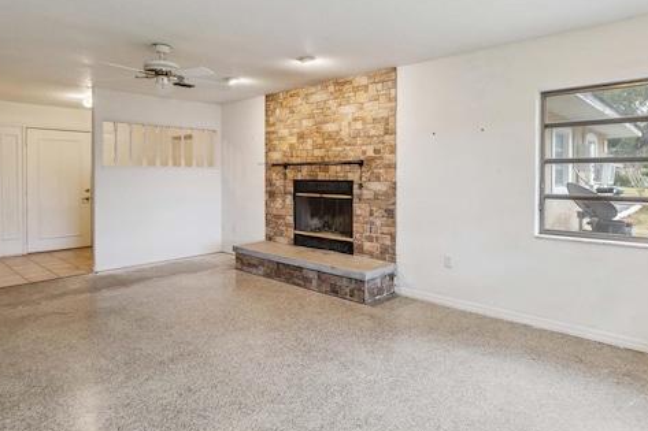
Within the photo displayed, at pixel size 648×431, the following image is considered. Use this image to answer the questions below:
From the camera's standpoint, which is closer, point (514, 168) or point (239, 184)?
point (514, 168)

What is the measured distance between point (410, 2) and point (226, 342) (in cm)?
298

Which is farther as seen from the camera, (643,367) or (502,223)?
(502,223)

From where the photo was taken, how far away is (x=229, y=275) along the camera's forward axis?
18.7ft

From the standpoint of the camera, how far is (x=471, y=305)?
13.3 ft

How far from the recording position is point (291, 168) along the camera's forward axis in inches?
235

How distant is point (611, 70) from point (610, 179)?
2.92ft

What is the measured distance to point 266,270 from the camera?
18.2 feet

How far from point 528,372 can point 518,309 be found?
105 centimetres

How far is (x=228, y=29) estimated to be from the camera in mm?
3412

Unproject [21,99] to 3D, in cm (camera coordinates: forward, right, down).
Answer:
(666, -475, -186)

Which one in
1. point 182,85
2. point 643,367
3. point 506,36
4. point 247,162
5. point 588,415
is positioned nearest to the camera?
point 588,415

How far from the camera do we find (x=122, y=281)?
5.51m

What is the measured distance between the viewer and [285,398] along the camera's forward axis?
2.55m

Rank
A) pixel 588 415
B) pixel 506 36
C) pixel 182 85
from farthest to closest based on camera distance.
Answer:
1. pixel 182 85
2. pixel 506 36
3. pixel 588 415

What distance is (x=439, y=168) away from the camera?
4.22 meters

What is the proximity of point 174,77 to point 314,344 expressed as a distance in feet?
9.40

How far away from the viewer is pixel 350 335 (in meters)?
3.51

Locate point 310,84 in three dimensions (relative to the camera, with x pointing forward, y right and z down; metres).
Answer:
(5.45, -0.17, -1.79)

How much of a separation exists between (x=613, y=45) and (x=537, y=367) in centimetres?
256

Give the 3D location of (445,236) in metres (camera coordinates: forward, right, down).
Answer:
(4.21, 1.29, 0.21)

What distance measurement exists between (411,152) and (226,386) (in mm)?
2969

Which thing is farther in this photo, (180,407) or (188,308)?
(188,308)
